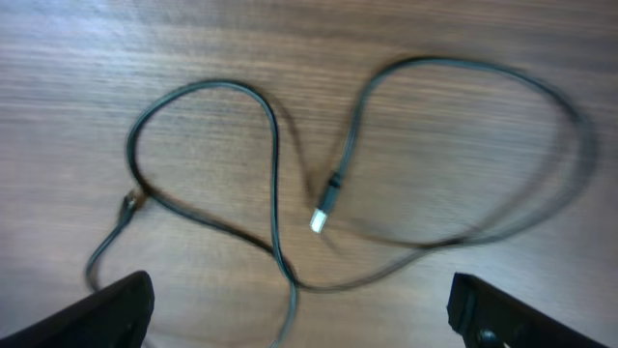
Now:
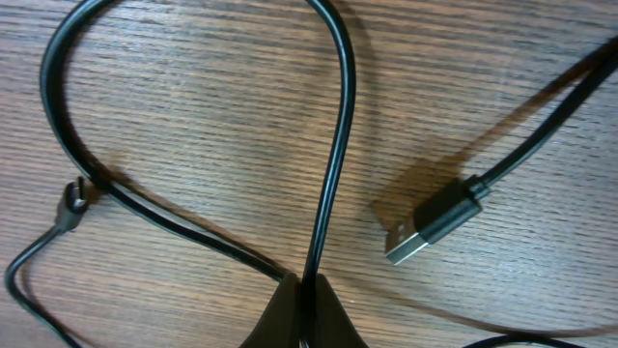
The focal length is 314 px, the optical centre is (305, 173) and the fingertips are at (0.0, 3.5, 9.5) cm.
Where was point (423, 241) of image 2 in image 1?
[323, 214]
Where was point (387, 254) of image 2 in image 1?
[310, 230]
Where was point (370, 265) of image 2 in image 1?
[305, 240]
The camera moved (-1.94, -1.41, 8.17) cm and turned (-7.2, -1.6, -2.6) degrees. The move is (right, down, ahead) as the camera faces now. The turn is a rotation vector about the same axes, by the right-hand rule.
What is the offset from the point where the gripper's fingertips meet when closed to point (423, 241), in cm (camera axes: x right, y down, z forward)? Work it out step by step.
Same point in image 1: (323, 214)
Lens distortion: small
Without the rotation = (323, 214) rotated by (7.2, 1.6, 2.6) degrees = (331, 175)
Parallax in x = 331 − 423 = -92 px
Pixels from centre = 331 − 305 = 26 px
Depth = (focal length × move right − pixels from centre × move ahead) ÷ parallax = (314 × (-1.94) − 26 × 8.17) ÷ (-92) = (-609.16 − 212.42) ÷ (-92) = -821.58 ÷ (-92) = 8.9 cm
Right of the camera = (x − centre x) × depth ÷ focal length = (423 − 305) × 8.9 ÷ 314 = 3.3 cm
Down from the camera = (y − centre y) × depth ÷ focal length = (241 − 173) × 8.9 ÷ 314 = 1.9 cm
From the fingertips = (right, down, depth) − fingertips = (3.3, 1.9, 8.9) − (0.0, 3.5, 9.5) = (3.3, -1.6, -0.6) cm
Between the fingers? maybe
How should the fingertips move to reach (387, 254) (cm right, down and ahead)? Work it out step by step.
Same point in image 1: (310, 230)
Lens distortion: small
Without the rotation = (310, 230) rotated by (7.2, 1.6, 2.6) degrees = (317, 190)
Parallax in x = 317 − 387 = -70 px
Pixels from centre = 317 − 305 = 12 px
Depth = (focal length × move right − pixels from centre × move ahead) ÷ parallax = (314 × (-1.94) − 12 × 8.17) ÷ (-70) = (-609.16 − 98.04) ÷ (-70) = -707.2 ÷ (-70) = 10.1 cm
Right of the camera = (x − centre x) × depth ÷ focal length = (387 − 305) × 10.1 ÷ 314 = 2.6 cm
Down from the camera = (y − centre y) × depth ÷ focal length = (254 − 173) × 10.1 ÷ 314 = 2.6 cm
From the fingertips = (right, down, depth) − fingertips = (2.6, 2.6, 10.1) − (0.0, 3.5, 9.5) = (2.6, -0.9, 0.6) cm
Between the fingers? maybe
